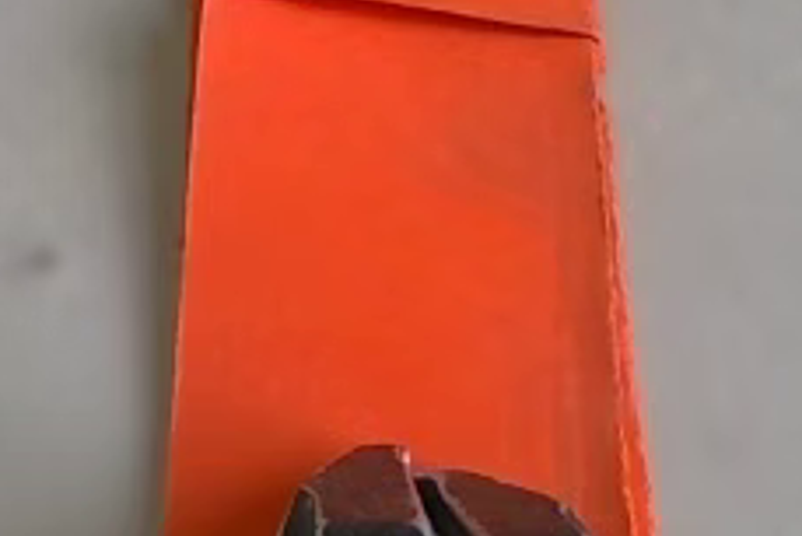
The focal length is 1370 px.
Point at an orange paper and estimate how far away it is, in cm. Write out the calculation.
Location: (401, 187)
Opposite edges: (189, 166), (612, 185)
Apparent span = √((612 − 189)² + (185 − 166)²) = 423 px
Real span ≈ 3.7 cm
Distance = focal length × real span / apparent span = 1370 × 3.7 / 423 = 12.0 cm
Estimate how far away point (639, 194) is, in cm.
12.1
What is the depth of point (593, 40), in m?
0.125
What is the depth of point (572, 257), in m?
0.114
